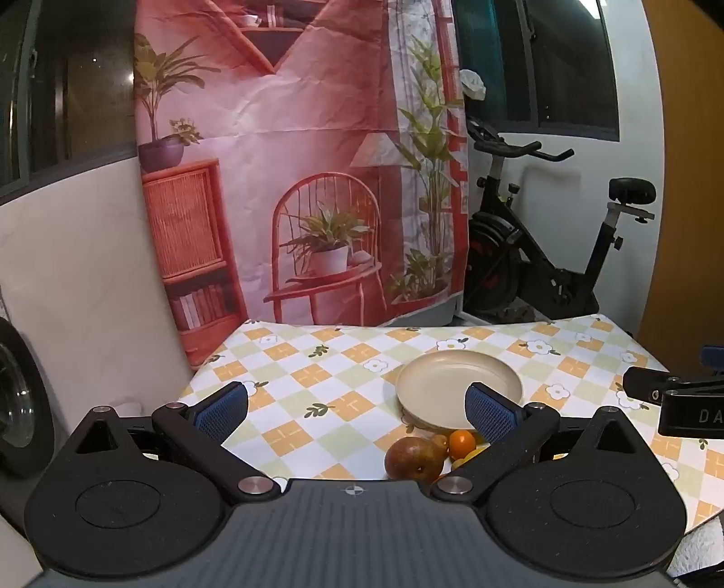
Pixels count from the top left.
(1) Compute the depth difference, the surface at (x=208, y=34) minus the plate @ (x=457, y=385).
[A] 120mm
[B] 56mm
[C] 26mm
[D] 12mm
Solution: A
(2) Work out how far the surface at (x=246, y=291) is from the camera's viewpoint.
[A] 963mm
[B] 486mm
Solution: A
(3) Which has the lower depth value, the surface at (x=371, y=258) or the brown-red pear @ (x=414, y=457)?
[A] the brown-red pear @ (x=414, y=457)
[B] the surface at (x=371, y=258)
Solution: A
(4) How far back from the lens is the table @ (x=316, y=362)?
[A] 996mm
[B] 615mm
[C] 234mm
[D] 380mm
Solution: B
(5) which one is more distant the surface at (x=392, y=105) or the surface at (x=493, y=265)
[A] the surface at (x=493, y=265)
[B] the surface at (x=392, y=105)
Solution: A
